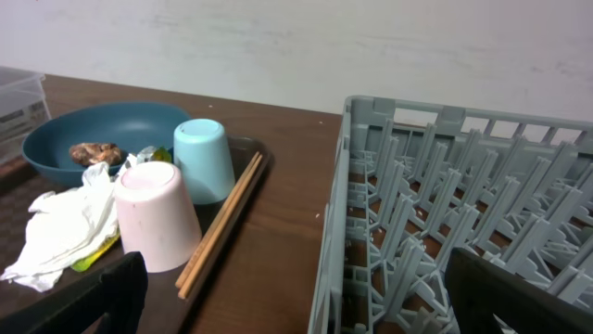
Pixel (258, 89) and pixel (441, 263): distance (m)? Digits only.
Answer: 0.467
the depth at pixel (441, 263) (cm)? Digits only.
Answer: 29.9
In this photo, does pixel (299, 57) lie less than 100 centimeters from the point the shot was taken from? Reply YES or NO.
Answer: YES
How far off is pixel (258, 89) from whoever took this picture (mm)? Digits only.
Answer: 622
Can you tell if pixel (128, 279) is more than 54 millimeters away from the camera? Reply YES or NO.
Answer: YES
